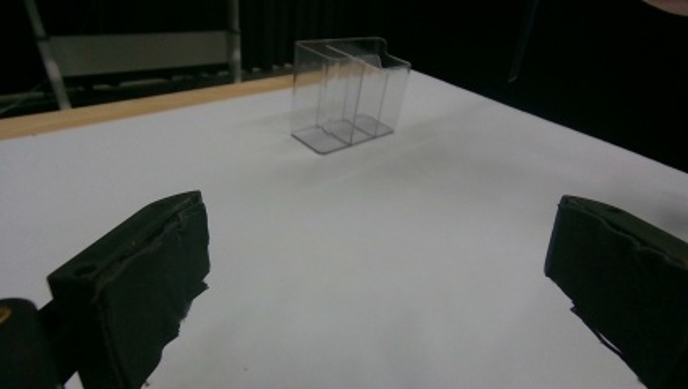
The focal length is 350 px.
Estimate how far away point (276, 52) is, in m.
2.386
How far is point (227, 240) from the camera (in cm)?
25.6
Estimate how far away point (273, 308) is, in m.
0.215
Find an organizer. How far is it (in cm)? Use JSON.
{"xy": [349, 91], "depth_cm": 35.6}
